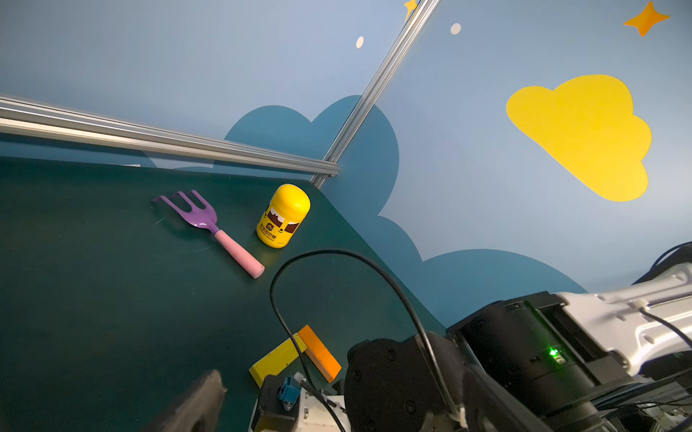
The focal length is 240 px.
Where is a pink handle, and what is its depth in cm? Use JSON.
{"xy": [241, 255], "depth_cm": 40.0}
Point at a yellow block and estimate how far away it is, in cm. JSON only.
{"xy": [275, 362], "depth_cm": 32.4}
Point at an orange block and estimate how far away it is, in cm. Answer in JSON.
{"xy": [320, 356], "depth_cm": 37.4}
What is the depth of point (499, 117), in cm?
60.8
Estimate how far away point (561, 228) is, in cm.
58.0
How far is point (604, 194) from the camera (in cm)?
54.0
